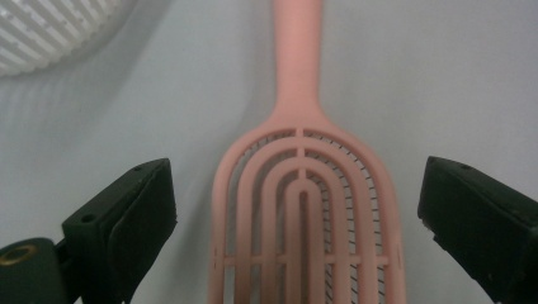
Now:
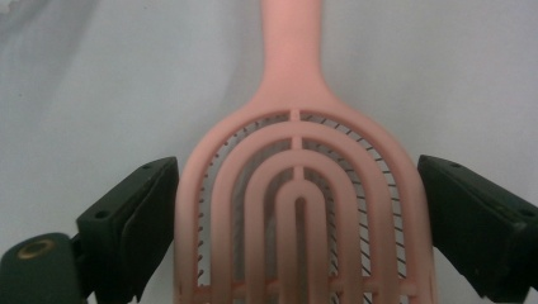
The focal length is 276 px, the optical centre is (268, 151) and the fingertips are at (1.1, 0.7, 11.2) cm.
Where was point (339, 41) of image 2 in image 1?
[332, 80]
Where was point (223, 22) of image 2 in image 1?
[244, 63]
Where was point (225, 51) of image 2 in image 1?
[244, 85]
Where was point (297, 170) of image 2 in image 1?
[301, 171]
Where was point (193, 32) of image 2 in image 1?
[220, 69]
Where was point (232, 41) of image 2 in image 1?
[250, 77]
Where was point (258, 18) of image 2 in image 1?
[270, 62]
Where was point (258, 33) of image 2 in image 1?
[269, 73]
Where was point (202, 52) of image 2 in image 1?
[226, 85]
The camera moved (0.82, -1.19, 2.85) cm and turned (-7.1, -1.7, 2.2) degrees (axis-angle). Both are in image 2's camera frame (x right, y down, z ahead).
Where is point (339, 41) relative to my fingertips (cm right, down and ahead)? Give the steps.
In image 1: (332, 80)
Lens distortion: small
With the camera's turn undone = (332, 80) rotated by (7.1, 1.7, -2.2) degrees = (340, 39)
Parallax in y = 39 - 41 = -2 px, too small to triangulate
Depth by eye ~ 12.3 cm
Right of the camera = (x - centre x) * depth / focal length = (339 - 268) * 12.3 / 276 = 3.2 cm
Down from the camera = (y - centre y) * depth / focal length = (41 - 151) * 12.3 / 276 = -4.9 cm
From the fingertips = (right, down, depth) - fingertips = (3.2, -4.9, 12.3) - (1.1, 0.7, 11.2) = (2.1, -5.6, 1.1) cm
If I closed now, would that point be between the fingertips? no
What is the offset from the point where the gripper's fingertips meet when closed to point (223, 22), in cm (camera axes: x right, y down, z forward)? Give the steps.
In image 1: (244, 63)
Lens distortion: small
With the camera's turn undone = (244, 63) rotated by (7.1, 1.7, -2.2) degrees = (247, 25)
Parallax in x = 247 - 223 = 24 px
Pixels from centre = 247 - 268 = -21 px
Depth = (focal length * move right - pixels from centre * move ahead) / parallax = (276 * 0.82 - (-21) * 2.85) / 24 = (226.32 - (-59.85)) / 24 = 286.17 / 24 = 11.9 cm
Right of the camera = (x - centre x) * depth / focal length = (223 - 268) * 11.9 / 276 = -1.9 cm
Down from the camera = (y - centre y) * depth / focal length = (22 - 151) * 11.9 / 276 = -5.6 cm
From the fingertips = (right, down, depth) - fingertips = (-1.9, -5.6, 11.9) - (1.1, 0.7, 11.2) = (-3.0, -6.3, 0.7) cm
If I closed now, would that point be between the fingertips? no
